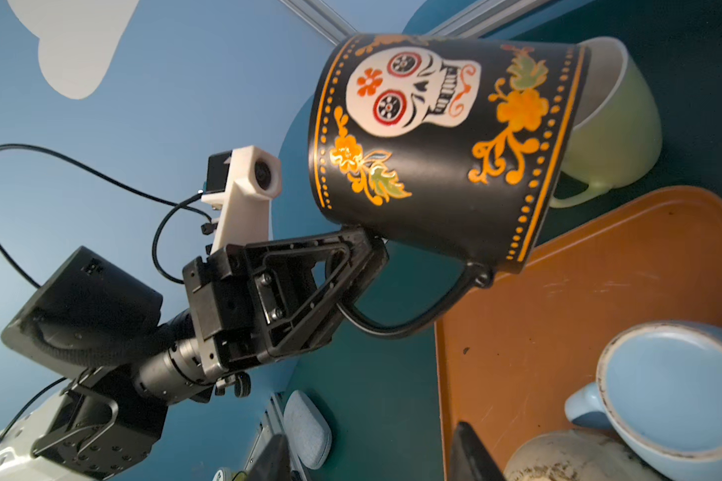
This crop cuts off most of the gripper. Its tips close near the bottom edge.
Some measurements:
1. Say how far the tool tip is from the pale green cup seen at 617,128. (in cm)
28.5 centimeters
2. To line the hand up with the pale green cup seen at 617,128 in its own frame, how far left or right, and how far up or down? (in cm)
Right: 19.8 centimeters; up: 5.4 centimeters
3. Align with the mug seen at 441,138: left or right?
Right
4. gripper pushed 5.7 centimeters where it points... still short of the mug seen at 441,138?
Yes
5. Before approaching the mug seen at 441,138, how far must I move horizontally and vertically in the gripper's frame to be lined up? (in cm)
Right: 3.8 centimeters; up: 6.5 centimeters
